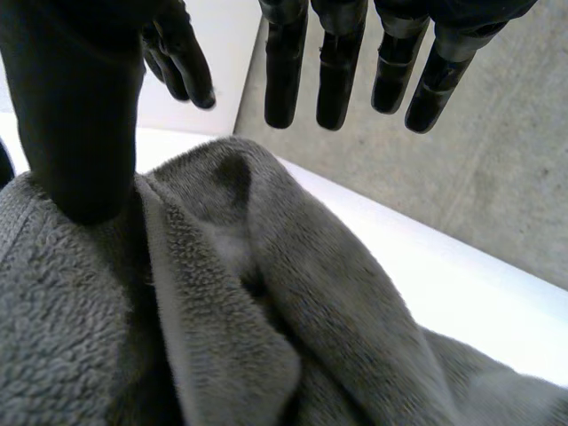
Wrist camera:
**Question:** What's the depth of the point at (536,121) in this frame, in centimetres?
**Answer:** Estimated at 52.5 centimetres.

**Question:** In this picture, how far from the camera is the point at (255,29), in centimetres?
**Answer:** Estimated at 84.4 centimetres.

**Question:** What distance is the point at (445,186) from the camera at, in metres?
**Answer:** Looks like 0.614 metres.

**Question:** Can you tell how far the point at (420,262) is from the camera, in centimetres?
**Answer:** I'd say 48.0 centimetres.

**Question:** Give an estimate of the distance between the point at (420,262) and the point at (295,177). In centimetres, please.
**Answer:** Close to 32.0 centimetres.

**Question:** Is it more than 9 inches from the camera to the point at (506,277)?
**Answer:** yes

